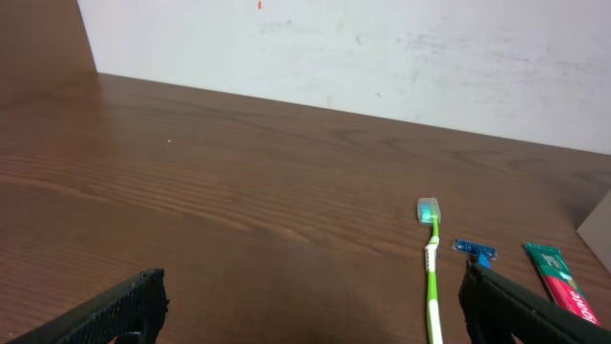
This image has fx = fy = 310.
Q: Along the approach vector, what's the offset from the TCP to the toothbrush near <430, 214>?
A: Roughly 228 mm
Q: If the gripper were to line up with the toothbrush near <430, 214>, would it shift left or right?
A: Right
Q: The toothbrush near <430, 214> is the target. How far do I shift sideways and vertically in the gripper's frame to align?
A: 140 mm right / 127 mm down
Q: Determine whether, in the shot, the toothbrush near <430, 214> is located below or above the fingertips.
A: Above
